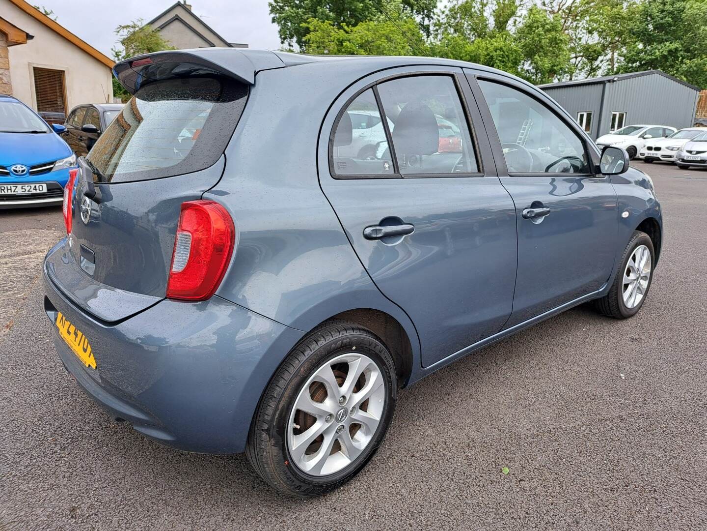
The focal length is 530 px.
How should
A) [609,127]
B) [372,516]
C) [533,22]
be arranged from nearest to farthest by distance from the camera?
[372,516]
[609,127]
[533,22]

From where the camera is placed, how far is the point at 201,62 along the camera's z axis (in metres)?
1.97

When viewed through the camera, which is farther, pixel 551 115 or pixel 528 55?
pixel 528 55

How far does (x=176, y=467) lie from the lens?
89.7 inches

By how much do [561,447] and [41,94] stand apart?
66.9 feet

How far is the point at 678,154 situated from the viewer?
19406mm

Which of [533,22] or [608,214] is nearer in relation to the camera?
[608,214]

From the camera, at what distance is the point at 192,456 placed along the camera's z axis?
236cm

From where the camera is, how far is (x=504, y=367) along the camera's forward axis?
322 centimetres

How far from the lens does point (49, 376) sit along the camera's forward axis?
300 cm

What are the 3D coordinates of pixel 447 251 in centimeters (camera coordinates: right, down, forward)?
(41, -6, 232)

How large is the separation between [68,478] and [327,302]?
4.34 ft

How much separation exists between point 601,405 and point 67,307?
8.46 feet

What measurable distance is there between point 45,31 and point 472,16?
34.2 m

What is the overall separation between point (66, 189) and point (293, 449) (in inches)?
66.1

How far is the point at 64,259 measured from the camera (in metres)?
2.36

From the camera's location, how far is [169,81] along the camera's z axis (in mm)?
2186

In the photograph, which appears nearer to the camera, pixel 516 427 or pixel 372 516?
pixel 372 516

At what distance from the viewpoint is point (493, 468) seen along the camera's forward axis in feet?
7.52

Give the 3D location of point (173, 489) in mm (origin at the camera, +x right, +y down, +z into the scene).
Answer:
(-721, 893, 2137)

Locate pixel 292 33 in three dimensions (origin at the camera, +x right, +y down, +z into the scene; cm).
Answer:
(-436, -1654, 3812)

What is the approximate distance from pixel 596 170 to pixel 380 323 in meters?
1.94

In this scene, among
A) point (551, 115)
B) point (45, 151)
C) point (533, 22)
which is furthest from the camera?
point (533, 22)
